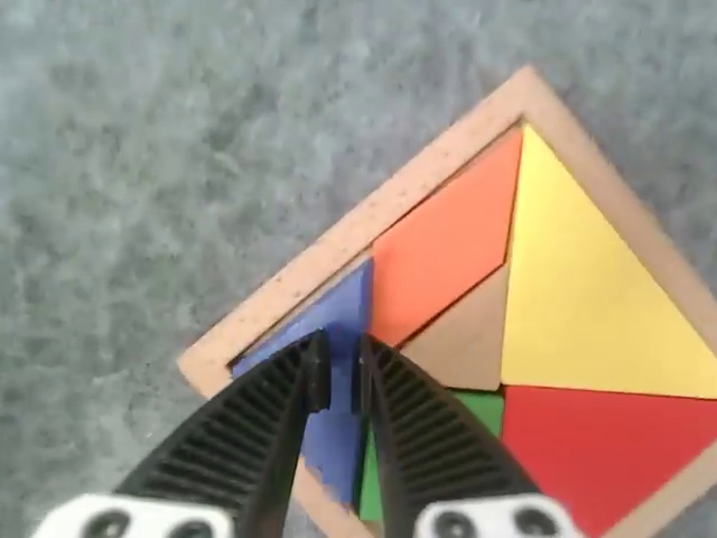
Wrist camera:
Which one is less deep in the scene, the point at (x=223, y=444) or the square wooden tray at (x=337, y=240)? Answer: the point at (x=223, y=444)
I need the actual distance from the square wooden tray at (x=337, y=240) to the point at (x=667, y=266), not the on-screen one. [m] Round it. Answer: 0.09 m
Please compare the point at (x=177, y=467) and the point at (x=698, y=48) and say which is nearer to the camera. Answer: the point at (x=177, y=467)
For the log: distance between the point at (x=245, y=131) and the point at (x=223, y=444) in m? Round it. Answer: 0.09 m
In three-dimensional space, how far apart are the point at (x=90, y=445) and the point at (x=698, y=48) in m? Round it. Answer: 0.21 m
